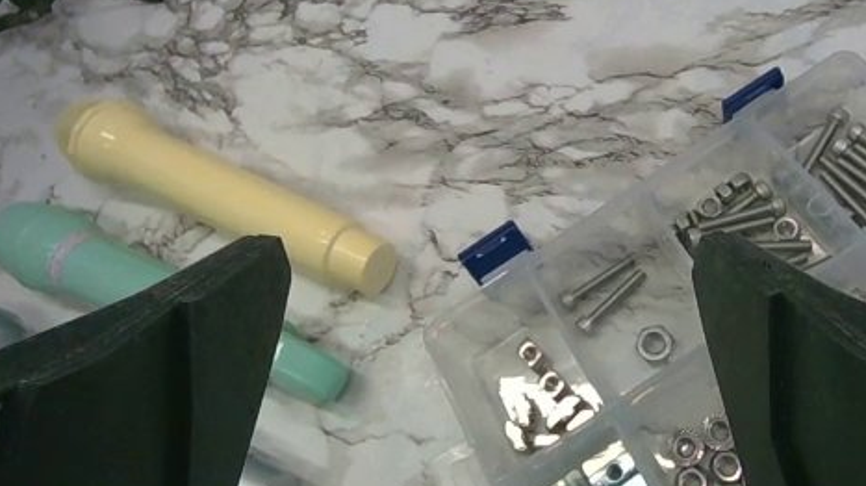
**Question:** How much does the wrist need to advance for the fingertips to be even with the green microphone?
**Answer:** 12.2 cm

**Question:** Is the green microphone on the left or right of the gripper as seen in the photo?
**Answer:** left

